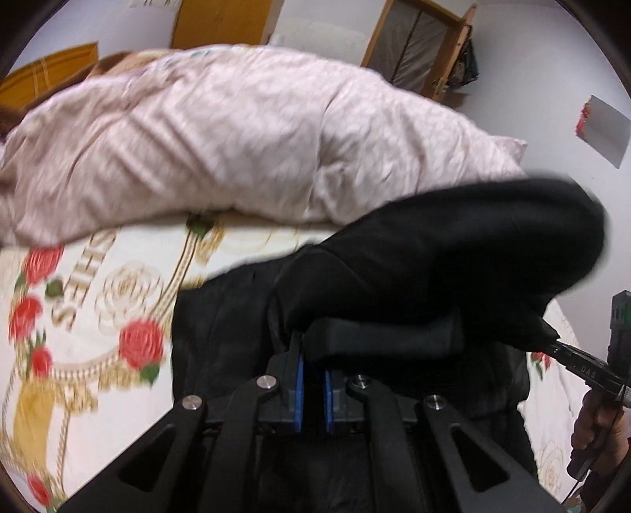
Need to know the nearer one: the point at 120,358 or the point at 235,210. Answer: The point at 120,358.
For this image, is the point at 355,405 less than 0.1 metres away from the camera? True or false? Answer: True.
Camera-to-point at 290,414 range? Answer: Approx. 0.065 metres.
